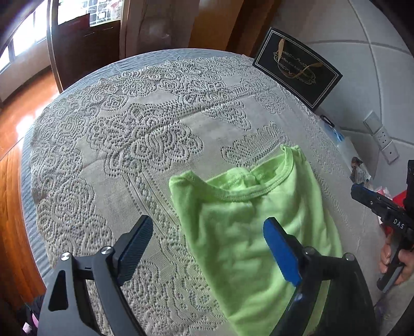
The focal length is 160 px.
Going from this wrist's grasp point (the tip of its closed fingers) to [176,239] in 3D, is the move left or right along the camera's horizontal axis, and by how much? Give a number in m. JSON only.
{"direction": "left", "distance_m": 0.033}

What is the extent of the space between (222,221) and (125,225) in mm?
106

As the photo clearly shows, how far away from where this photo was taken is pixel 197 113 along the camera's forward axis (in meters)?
0.262

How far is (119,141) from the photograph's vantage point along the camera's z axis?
20.0cm

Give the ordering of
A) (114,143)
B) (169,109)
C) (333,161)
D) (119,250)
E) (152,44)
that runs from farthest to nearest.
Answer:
1. (152,44)
2. (333,161)
3. (169,109)
4. (114,143)
5. (119,250)

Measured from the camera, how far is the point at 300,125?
0.339 metres

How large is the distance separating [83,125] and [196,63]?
33.9 centimetres

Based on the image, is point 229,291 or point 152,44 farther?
point 152,44

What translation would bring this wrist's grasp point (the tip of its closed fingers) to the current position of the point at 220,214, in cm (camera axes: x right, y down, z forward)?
(1.4, 0.4, 2.4)

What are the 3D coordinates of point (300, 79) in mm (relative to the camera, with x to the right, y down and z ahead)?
(301, -307, 375)

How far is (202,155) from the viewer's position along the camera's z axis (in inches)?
8.70

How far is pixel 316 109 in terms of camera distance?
400 mm

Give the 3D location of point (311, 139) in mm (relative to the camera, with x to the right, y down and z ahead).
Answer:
(259, -87, 324)

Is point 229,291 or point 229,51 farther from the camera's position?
point 229,51

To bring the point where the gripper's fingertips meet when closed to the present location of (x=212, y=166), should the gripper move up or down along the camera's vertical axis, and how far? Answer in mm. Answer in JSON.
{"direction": "up", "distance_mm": 47}

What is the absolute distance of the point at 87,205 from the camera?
150 mm

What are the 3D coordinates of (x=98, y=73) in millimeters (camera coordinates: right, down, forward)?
(-275, -259, 272)

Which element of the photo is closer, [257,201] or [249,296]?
[249,296]

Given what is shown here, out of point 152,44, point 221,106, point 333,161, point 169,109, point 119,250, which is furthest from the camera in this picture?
point 152,44

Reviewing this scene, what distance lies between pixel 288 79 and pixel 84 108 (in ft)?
1.870

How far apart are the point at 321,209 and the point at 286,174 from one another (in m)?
0.087

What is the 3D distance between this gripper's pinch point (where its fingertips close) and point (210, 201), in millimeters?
34

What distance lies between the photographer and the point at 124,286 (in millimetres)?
121

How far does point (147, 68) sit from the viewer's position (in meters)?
0.306

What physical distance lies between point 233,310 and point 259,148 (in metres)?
0.238

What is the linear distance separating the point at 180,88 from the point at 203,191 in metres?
0.239

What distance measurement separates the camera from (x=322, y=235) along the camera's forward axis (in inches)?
7.10
